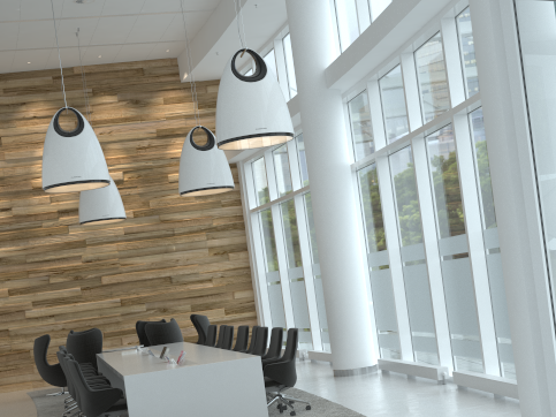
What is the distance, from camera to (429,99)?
506 inches

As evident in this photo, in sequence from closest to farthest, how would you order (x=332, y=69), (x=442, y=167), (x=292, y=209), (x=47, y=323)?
(x=442, y=167) < (x=332, y=69) < (x=292, y=209) < (x=47, y=323)

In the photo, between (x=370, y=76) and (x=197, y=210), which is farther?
(x=197, y=210)

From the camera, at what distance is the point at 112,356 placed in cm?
1545

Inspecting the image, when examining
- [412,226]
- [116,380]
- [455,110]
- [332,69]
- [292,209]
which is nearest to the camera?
[455,110]

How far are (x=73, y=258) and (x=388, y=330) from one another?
879cm

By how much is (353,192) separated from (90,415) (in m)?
6.78

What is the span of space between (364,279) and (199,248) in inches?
297

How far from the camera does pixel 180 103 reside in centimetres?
2260

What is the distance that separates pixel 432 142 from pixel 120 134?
1077cm

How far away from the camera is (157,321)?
67.2ft

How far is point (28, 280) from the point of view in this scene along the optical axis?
21634mm

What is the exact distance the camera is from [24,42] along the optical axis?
64.9ft

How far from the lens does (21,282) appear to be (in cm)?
2160

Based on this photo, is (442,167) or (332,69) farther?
(332,69)

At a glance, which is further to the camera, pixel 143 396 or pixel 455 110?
pixel 455 110

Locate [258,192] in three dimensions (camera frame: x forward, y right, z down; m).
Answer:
(22.17, -0.42, -0.32)

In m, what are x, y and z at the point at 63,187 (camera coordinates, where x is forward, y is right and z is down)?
(13.15, -2.74, -0.27)

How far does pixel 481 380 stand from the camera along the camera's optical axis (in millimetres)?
10931

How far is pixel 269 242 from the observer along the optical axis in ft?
71.3

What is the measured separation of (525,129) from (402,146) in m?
7.86

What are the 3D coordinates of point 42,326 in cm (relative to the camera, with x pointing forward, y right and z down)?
(2155, -502, 251)

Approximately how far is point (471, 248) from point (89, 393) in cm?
453
